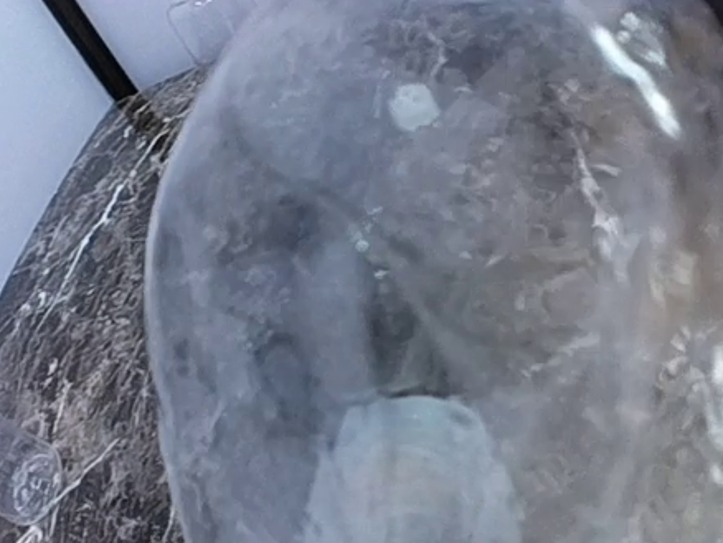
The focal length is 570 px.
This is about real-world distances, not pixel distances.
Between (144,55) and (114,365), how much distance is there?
0.575 meters

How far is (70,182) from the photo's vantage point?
632 mm

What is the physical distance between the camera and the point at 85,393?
1.237 ft

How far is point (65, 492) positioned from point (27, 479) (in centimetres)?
2.8

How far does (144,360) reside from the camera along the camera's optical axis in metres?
0.373

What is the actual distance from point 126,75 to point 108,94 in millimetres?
42

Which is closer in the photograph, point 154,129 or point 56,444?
point 56,444

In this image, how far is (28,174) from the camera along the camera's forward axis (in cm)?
63.8

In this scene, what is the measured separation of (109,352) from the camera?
0.394 metres

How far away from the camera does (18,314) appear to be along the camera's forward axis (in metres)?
0.492

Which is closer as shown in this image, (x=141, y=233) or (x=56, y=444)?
(x=56, y=444)

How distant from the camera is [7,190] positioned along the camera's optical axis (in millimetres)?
603

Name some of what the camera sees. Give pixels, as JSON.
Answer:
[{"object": "unlabelled clear bottle", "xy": [205, 2]}]

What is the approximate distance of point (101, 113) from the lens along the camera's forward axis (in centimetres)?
77.7

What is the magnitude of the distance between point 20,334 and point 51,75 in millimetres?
415

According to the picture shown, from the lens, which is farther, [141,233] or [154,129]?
[154,129]

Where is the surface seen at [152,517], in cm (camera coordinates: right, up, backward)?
(-12.1, -13.8, -28.8)

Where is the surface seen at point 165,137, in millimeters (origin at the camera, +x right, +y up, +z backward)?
(-215, 147, -587)
